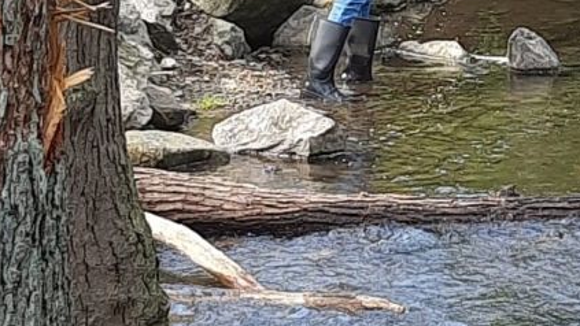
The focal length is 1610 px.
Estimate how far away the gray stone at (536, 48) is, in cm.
978.1
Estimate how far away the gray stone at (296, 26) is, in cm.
1048.4
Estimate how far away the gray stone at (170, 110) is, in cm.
851.6
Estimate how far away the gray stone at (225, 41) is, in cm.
1003.1
